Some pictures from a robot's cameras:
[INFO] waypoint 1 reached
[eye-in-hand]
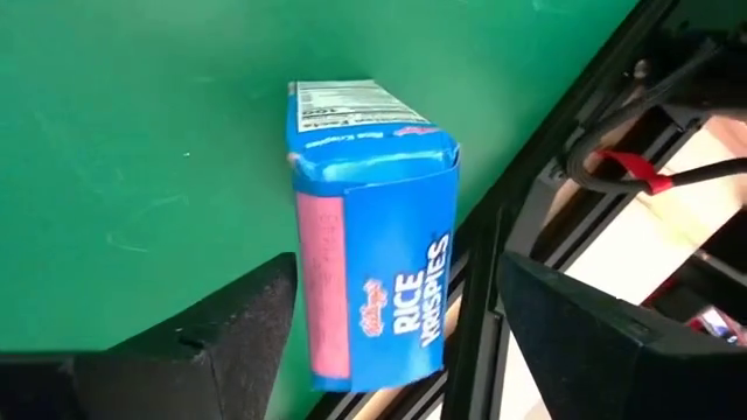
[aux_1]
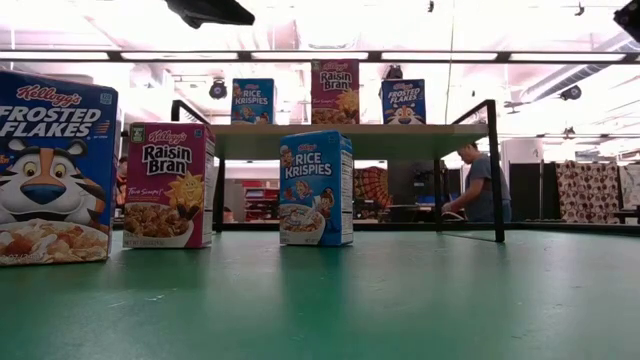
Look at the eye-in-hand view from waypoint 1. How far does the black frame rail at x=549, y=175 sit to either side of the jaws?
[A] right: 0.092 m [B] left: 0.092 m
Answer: [A]
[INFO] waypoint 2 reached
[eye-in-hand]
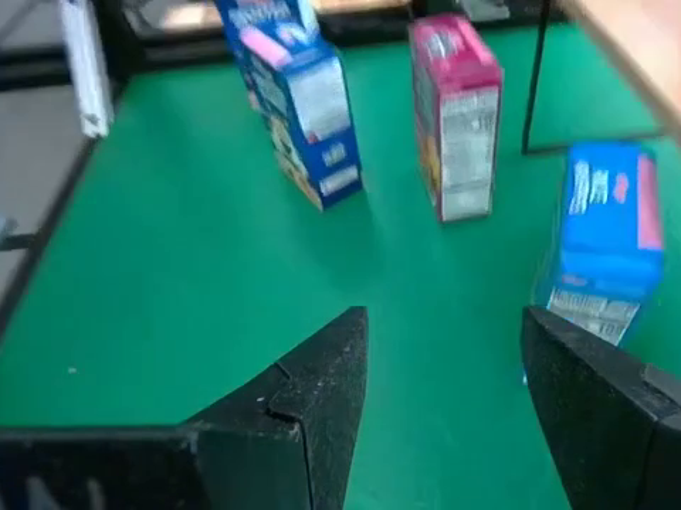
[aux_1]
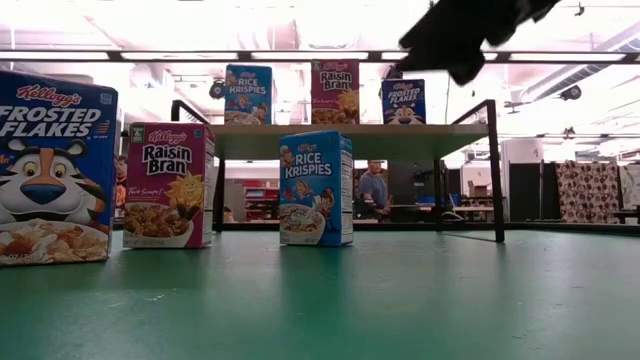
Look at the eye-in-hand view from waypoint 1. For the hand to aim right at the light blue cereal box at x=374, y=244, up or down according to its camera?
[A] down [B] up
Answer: [B]
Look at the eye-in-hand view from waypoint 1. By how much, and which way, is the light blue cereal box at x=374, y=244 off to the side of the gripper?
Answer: Left: 0.009 m
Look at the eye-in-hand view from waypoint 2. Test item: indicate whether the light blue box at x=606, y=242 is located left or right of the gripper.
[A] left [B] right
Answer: [B]
